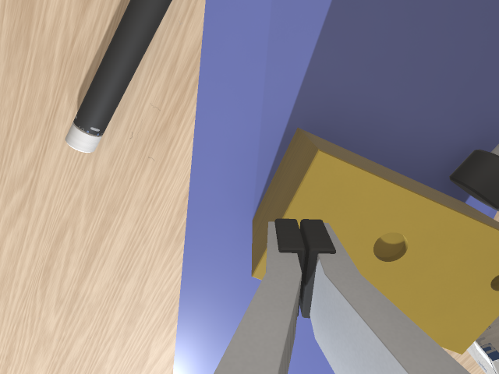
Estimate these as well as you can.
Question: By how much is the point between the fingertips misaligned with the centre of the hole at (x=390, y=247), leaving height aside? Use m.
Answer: 0.05

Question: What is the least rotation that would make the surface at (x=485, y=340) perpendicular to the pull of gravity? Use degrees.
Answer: 90

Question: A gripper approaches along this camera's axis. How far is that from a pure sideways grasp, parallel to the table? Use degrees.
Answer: 70

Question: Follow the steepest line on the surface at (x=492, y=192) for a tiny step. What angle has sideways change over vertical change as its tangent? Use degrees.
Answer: 90

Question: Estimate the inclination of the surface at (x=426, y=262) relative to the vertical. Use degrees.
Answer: 90

